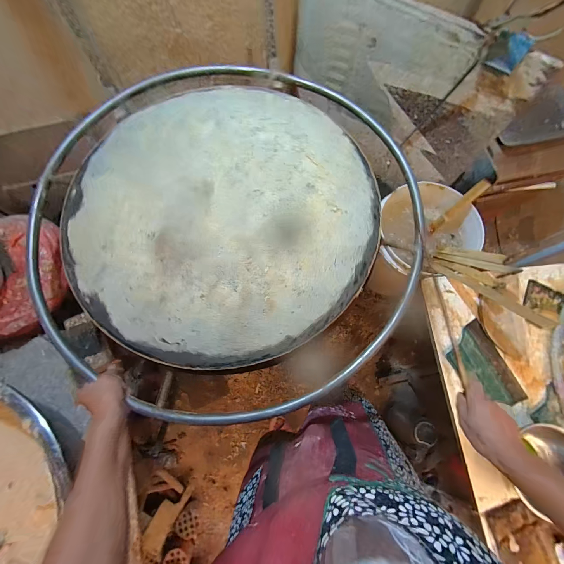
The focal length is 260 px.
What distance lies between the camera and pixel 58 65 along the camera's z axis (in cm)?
64.3

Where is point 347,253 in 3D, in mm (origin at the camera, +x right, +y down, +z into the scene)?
(126, -56, 499)

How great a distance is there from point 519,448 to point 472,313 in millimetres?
348

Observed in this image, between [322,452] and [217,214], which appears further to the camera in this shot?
[217,214]

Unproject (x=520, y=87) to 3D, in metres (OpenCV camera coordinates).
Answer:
(0.514, -0.420, 0.557)

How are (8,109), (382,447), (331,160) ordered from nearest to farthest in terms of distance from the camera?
1. (382,447)
2. (331,160)
3. (8,109)

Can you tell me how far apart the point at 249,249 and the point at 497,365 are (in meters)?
0.631

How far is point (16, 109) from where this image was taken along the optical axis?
1.014 m

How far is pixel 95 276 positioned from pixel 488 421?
727mm

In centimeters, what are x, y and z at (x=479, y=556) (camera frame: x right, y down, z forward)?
(14.6, 20.3, 19.1)

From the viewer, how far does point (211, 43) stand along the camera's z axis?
70.7 centimetres

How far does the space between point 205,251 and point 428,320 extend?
54.4 cm

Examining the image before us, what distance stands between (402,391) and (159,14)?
1.545 m

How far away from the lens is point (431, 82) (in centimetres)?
64.0

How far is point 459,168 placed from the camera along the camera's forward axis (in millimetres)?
760

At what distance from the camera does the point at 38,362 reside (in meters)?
0.661

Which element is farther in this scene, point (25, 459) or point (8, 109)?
point (8, 109)

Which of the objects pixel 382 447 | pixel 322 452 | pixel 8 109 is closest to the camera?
pixel 322 452

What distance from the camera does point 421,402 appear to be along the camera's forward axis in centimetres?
114.8

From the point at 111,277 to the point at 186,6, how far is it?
2.245 ft

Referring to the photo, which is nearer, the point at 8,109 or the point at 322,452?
the point at 322,452

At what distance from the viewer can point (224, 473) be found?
3.782 feet

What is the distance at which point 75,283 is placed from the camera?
486 millimetres
